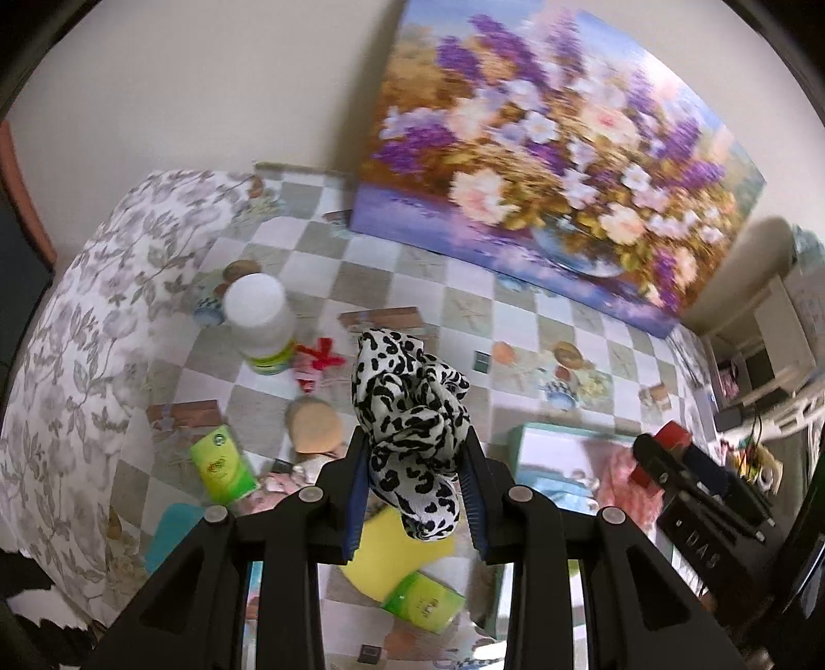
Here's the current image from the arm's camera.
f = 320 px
First claim: the leopard-print scrunchie is not nearer the camera than the yellow sponge. Second claim: the yellow sponge is not nearer the camera than the leopard-print scrunchie. Which is accurate, the second claim or the first claim?
Answer: the second claim
If fog creeps into the image from the top edge, which of the yellow sponge or the leopard-print scrunchie is swallowed first?
Answer: the leopard-print scrunchie
Measuring in pixels up from the bottom edge of the photo, is the leopard-print scrunchie at a greater height than the yellow sponge?
Answer: yes
Someone says the leopard-print scrunchie is farther from the camera than the yellow sponge. Are they right?
Answer: no
